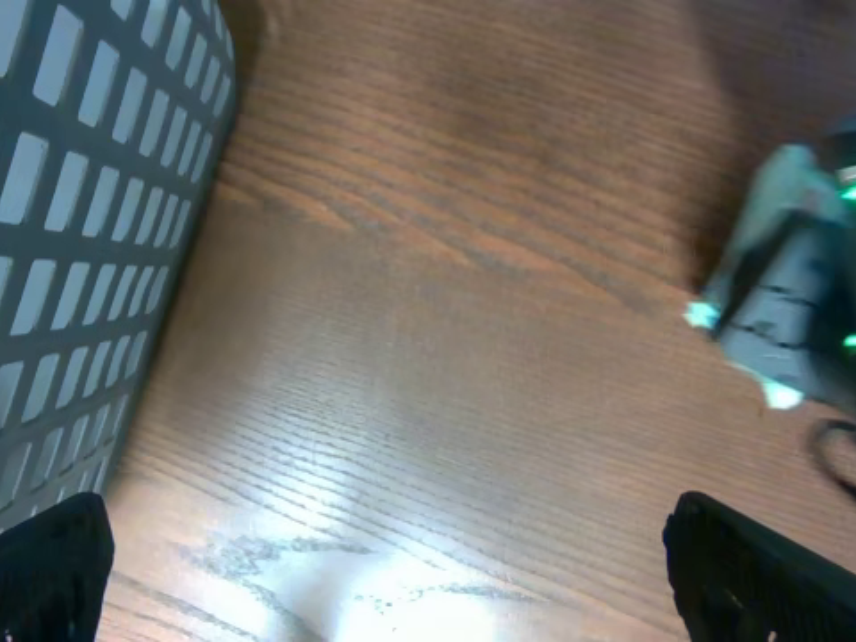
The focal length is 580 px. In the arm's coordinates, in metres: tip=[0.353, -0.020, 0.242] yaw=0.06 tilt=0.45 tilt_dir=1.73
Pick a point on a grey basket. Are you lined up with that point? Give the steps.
Grey basket: pixel (18, 118)
Spot straight below the gripper: (402, 376)
Gap right in the picture ≈ -0.104 m
Gap up in the picture ≈ 0.089 m
Picture right, in the arm's axes = (cos(yaw), sin(yaw)) = (cos(0.06), sin(0.06)) = (0.998, 0.060)
Picture up, in the arm's axes = (-sin(yaw), cos(yaw)) = (-0.060, 0.998)
Move = gap right × picture right + gap up × picture up = -0.104 × (0.998, 0.060) + 0.089 × (-0.060, 0.998) = (-0.109, 0.083) m
Goal = tip + move = (0.353, -0.020) + (-0.109, 0.083) = (0.244, 0.063) m
Length of the move = √((-0.109)² + 0.083²) = 0.137 m
Lined up (within 0.02 m)? 0.137 ≥ 0.02, so no
